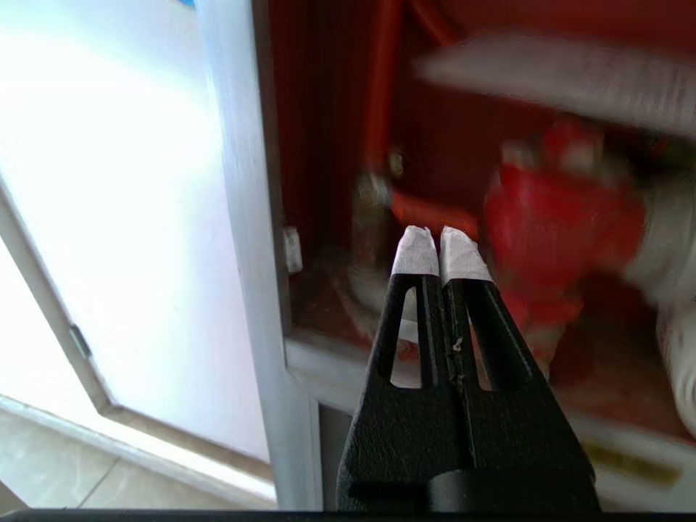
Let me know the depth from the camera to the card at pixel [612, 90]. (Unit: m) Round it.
0.25 m from the camera.
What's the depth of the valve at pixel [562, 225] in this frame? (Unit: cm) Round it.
The camera is 33 cm from the valve at pixel [562, 225].
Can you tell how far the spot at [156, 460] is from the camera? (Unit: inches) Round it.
Depth: 55 in.
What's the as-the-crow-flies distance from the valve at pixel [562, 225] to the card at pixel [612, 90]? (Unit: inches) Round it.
roughly 4 in
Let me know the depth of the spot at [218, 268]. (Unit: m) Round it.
The depth is 0.79 m.
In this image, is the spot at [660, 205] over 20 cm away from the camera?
Yes.
